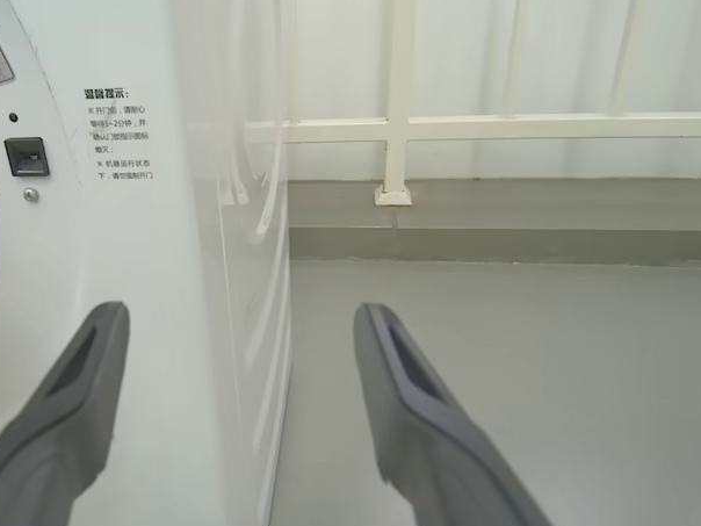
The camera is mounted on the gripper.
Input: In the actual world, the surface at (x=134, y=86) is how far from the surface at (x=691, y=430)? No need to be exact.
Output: Looks like 82 cm.
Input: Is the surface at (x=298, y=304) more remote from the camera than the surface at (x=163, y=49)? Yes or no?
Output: Yes.
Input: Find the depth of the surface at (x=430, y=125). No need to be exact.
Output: Close to 122 cm.
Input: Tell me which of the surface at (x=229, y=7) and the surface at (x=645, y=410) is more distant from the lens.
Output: The surface at (x=645, y=410).
